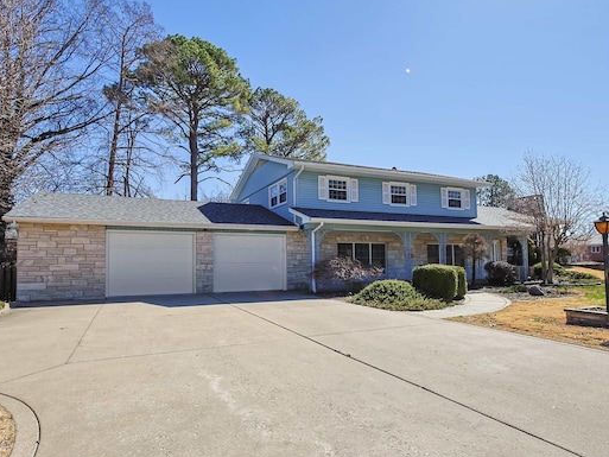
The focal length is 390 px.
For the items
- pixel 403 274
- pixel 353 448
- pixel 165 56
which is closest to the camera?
pixel 353 448

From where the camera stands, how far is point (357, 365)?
511cm

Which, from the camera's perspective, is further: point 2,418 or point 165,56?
point 165,56

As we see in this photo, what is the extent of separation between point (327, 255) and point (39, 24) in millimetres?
12391

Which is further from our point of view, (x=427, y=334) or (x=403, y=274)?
(x=403, y=274)

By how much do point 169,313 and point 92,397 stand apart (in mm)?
5588

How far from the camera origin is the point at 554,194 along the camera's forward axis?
16.6 m

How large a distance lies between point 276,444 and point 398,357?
9.66 feet

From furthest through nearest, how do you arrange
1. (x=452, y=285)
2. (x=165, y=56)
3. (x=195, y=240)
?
(x=165, y=56) → (x=195, y=240) → (x=452, y=285)

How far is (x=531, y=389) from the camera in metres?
4.14

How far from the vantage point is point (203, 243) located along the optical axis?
1420 cm

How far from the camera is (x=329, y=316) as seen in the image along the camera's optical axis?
30.0 ft

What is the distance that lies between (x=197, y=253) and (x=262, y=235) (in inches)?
100

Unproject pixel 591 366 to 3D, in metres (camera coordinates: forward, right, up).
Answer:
(4.98, 3.68, -1.77)

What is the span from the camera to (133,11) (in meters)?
20.6

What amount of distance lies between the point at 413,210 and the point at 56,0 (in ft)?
49.2

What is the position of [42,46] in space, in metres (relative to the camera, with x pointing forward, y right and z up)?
(4.67, -3.12, 2.16)

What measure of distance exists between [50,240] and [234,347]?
367 inches

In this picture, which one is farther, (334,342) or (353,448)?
(334,342)

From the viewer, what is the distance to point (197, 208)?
1591 cm

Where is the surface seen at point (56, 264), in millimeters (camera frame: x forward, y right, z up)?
(12258, -7761, -1117)

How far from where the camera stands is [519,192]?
18.3 m

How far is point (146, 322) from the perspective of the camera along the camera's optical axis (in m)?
8.34
